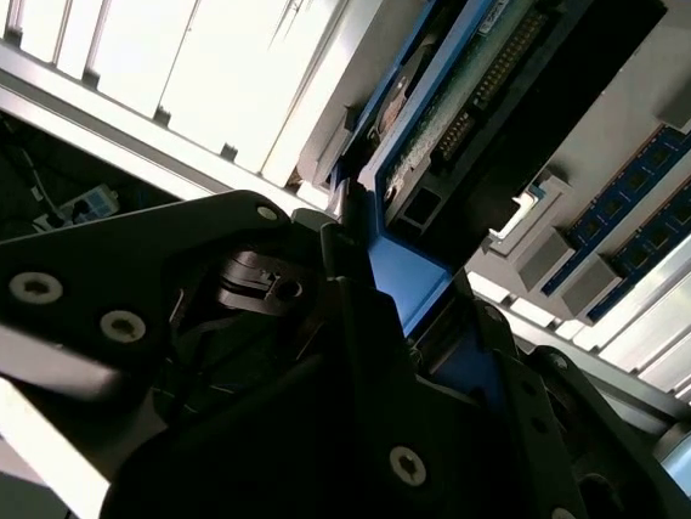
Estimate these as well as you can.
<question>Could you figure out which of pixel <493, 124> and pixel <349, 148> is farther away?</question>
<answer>Pixel <349, 148>.</answer>
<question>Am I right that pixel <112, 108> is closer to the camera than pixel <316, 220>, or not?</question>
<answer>Nope.</answer>
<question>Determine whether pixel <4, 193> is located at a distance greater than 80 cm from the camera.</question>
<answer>Yep.</answer>
